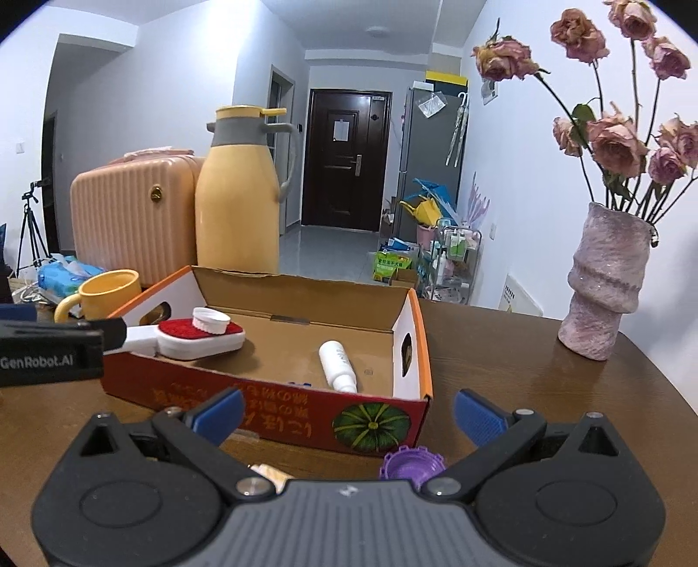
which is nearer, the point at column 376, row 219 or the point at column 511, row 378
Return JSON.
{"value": "point at column 511, row 378"}
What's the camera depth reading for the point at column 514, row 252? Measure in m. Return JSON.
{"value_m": 1.35}
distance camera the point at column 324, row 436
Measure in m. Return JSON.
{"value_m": 0.25}
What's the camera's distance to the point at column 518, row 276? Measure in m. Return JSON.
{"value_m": 1.28}
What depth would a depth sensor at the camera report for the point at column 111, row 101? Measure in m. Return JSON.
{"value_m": 2.16}
